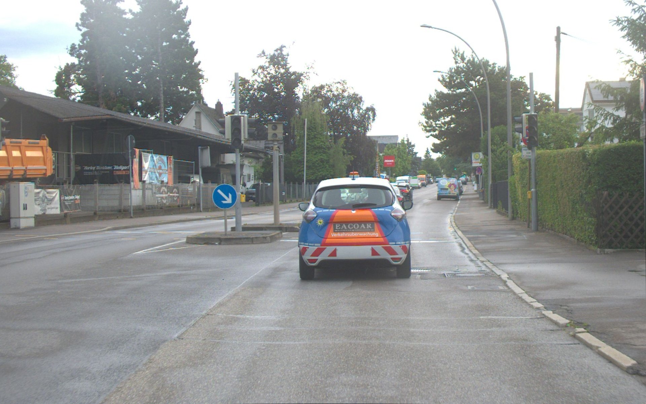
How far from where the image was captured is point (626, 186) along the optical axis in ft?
70.7

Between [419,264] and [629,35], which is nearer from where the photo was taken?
[419,264]

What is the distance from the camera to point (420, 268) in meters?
19.0

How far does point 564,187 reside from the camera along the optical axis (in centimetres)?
2786

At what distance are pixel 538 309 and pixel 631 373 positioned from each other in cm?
430

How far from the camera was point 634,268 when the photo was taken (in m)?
18.3

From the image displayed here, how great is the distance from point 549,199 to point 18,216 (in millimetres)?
17133

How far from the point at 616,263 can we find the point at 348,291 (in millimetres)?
5941

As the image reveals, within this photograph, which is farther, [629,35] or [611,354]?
[629,35]

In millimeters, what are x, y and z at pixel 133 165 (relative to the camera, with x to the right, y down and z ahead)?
(-8191, -1420, 50338)

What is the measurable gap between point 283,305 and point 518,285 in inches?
153

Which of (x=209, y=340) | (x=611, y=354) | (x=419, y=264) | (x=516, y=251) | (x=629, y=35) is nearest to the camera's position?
(x=611, y=354)

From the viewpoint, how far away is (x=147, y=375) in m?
8.75

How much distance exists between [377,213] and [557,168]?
44.3 ft

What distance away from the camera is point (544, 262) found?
19620 mm

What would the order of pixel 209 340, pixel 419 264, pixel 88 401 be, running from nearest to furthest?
1. pixel 88 401
2. pixel 209 340
3. pixel 419 264

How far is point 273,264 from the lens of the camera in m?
19.7

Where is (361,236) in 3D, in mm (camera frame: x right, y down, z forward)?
(587, 546, 16590)

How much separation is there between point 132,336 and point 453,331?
10.3 ft

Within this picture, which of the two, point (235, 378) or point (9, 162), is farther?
point (9, 162)

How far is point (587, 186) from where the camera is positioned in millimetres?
23646

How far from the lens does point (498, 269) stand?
18543 mm

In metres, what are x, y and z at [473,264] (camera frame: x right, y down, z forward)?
(2.59, 1.13, 19.55)
